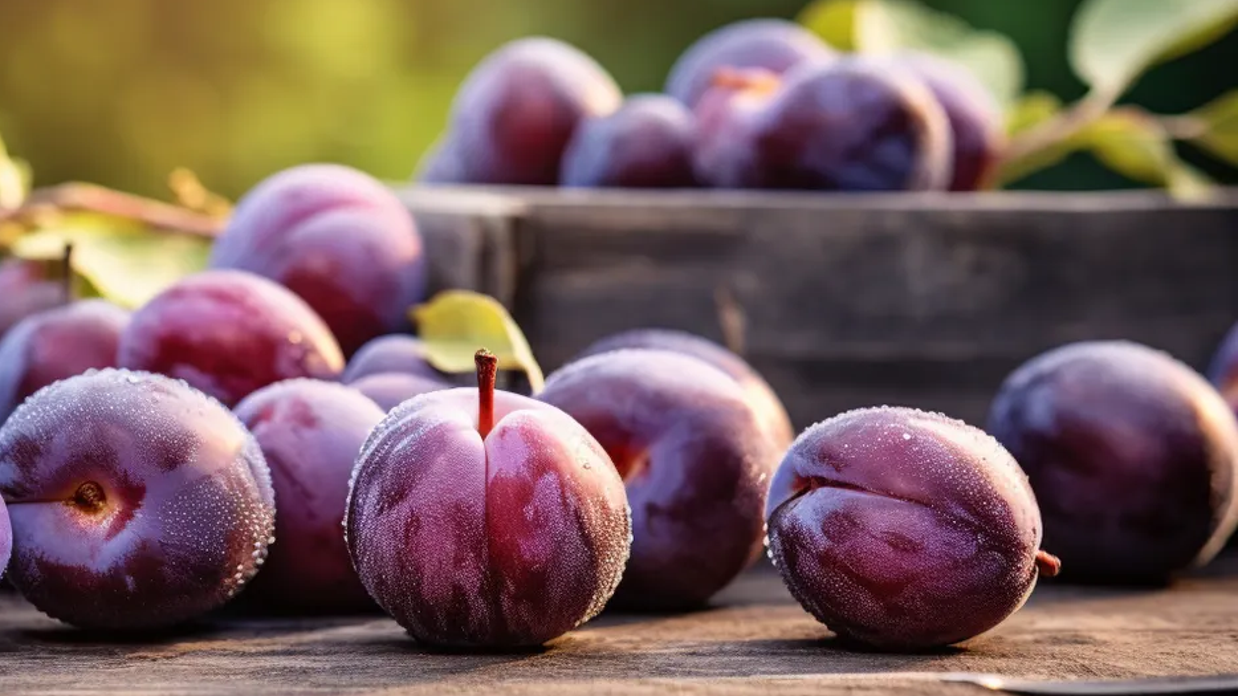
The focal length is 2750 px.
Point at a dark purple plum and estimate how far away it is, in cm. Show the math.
Pixel: (488, 519)
Endpoints: (354, 471), (620, 570)
Apparent size = √((620 - 354)² + (570 - 471)²) = 284 px
Real size ≈ 4.8 cm
Distance = focal length · real size / apparent size = 2750 · 4.8 / 284 = 46.5 cm
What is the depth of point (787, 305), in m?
0.623
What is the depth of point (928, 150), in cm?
64.1
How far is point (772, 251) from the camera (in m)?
0.621
